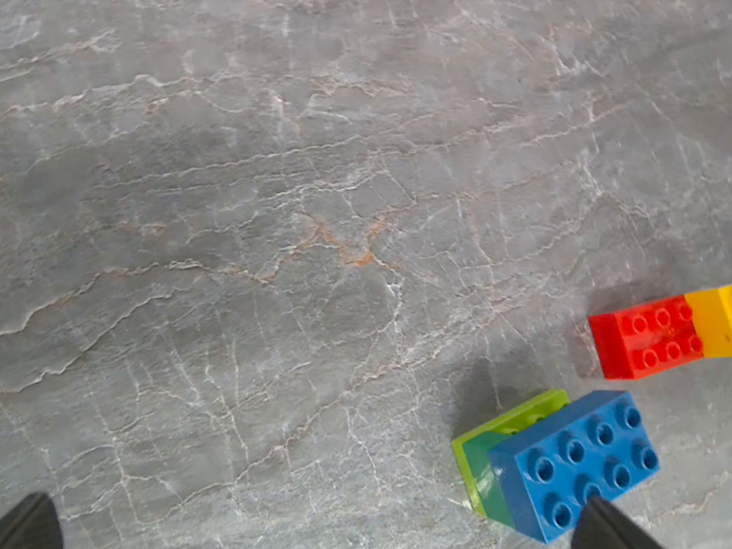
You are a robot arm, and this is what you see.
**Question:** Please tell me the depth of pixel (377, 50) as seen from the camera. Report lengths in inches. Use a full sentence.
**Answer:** Measured from the camera, pixel (377, 50) is 11 in away.

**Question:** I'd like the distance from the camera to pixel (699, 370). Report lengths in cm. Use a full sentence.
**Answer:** Relative to the camera, pixel (699, 370) sits at a depth of 31 cm.

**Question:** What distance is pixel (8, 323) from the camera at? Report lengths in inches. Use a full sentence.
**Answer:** From the lens, pixel (8, 323) is about 7 in away.

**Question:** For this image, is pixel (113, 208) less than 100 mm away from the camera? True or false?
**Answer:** False

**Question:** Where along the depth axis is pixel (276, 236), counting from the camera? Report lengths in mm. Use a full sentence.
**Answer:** The z-distance from the camera to pixel (276, 236) is 232 mm.

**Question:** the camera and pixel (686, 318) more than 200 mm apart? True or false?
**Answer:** True

